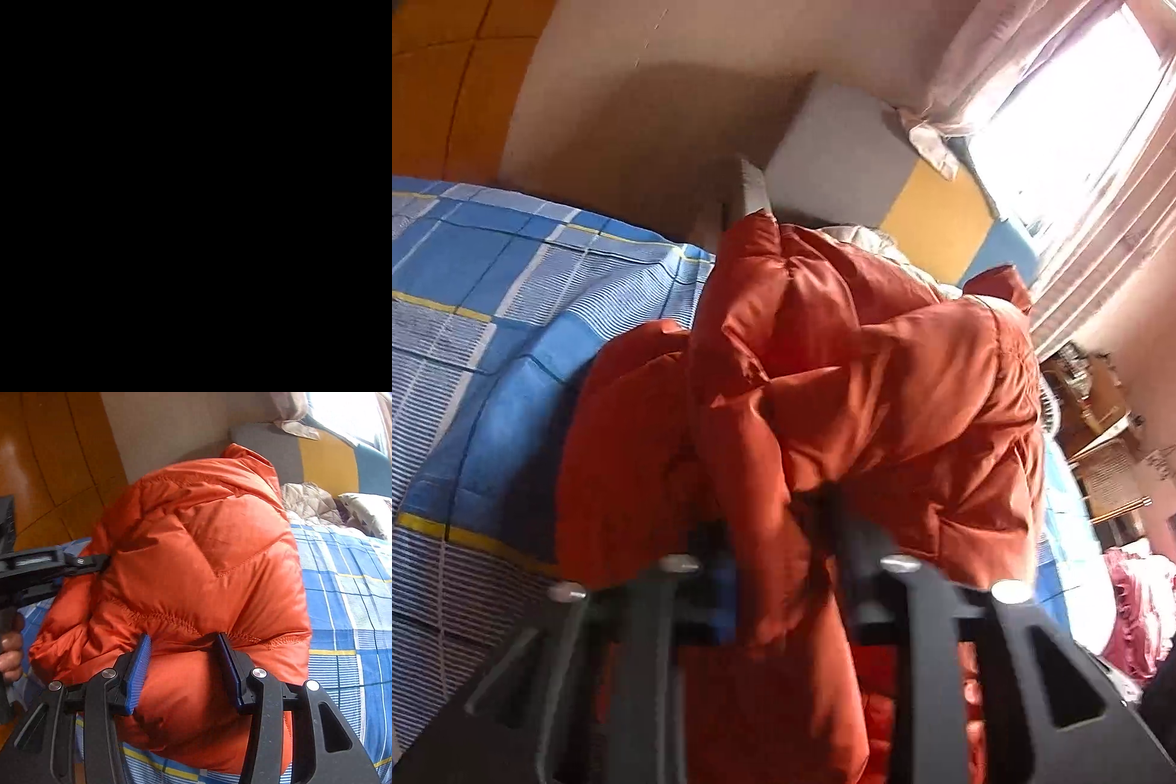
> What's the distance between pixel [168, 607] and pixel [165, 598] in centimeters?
0.5 centimetres.
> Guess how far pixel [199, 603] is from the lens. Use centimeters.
10.7 centimetres.
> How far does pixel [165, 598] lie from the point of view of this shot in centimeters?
10.6 centimetres.
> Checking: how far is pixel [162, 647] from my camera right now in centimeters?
10.9 centimetres.
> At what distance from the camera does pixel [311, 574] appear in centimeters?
27.4 centimetres.
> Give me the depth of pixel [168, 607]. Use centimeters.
10.7 centimetres.
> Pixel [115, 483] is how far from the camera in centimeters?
120.3 centimetres.
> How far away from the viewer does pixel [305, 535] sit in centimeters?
35.4 centimetres.
